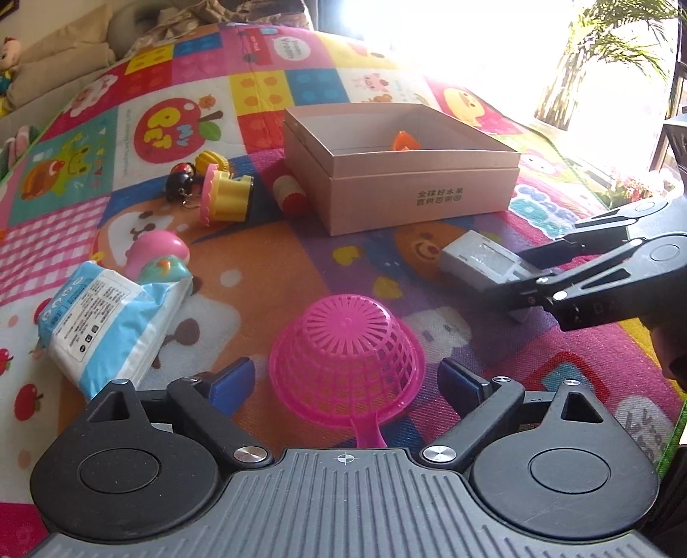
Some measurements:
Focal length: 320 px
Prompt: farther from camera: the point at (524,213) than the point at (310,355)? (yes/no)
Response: Yes

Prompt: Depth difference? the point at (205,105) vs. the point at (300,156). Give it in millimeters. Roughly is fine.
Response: 122 millimetres, approximately.

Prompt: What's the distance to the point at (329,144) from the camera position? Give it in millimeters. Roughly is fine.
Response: The depth is 396 millimetres.

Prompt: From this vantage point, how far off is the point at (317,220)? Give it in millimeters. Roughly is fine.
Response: About 277 millimetres from the camera.

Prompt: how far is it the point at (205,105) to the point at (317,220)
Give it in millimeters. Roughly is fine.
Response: About 334 millimetres.

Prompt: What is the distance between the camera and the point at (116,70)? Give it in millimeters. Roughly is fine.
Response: Maybe 412 millimetres.

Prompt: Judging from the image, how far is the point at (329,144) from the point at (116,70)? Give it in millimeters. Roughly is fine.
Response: It comes to 504 millimetres.

